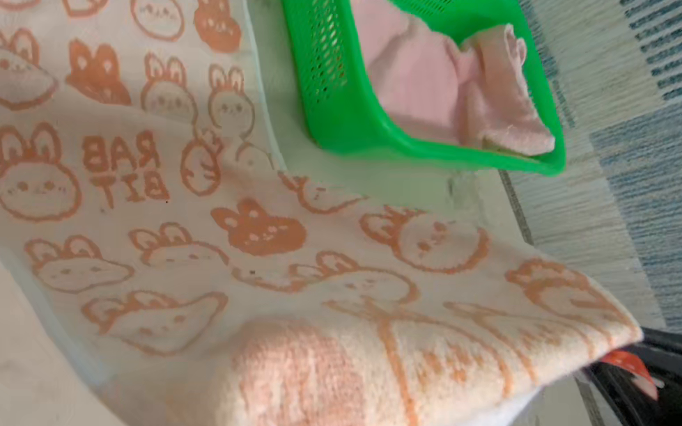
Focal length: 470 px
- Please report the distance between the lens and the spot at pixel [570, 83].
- approximately 0.719 meters
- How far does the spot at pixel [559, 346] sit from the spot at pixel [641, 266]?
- approximately 0.605 meters
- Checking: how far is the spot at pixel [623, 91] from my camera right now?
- approximately 0.685 meters
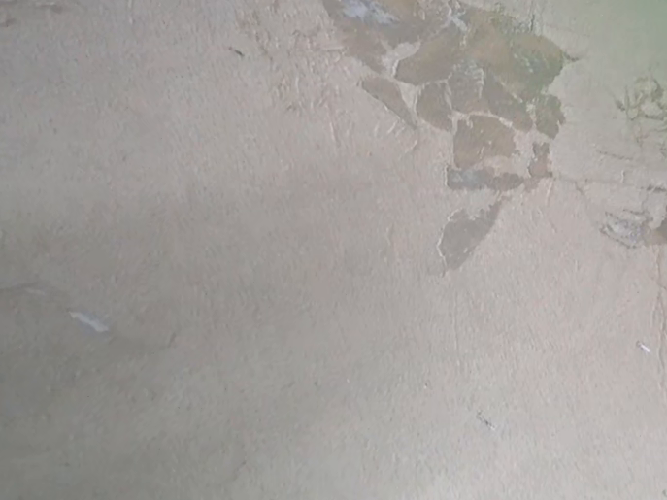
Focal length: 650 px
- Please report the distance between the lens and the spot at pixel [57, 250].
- approximately 0.199 meters
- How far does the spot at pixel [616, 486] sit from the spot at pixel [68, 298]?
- approximately 0.181 meters
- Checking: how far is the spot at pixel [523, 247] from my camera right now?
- approximately 0.238 meters
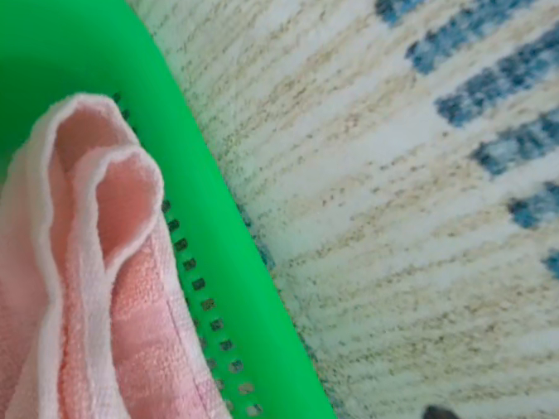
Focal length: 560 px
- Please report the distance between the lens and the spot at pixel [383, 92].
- approximately 0.163 meters
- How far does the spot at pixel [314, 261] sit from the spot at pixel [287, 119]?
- approximately 0.048 meters
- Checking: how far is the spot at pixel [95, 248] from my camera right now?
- approximately 0.164 meters
